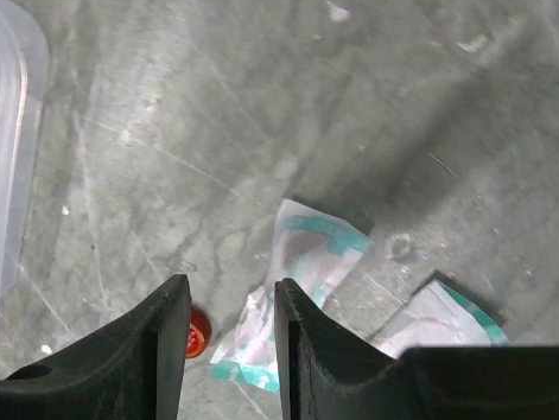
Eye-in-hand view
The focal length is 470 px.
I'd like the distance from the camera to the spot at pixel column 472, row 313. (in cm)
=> From the lens, the spot at pixel column 472, row 313 is about 15.2cm away.
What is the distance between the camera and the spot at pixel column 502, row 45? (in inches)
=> The distance from the camera to the spot at pixel column 502, row 45 is 4.8in.
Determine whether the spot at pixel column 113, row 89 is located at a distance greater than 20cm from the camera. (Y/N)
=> N
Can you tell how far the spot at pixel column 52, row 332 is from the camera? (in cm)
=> In this image, the depth of the spot at pixel column 52, row 332 is roughly 23.3cm.
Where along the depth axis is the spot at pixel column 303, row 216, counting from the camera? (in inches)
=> The spot at pixel column 303, row 216 has a depth from the camera of 6.2in.
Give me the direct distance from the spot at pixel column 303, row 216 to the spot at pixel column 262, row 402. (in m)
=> The segment joining the spot at pixel column 303, row 216 and the spot at pixel column 262, row 402 has a length of 0.102m.
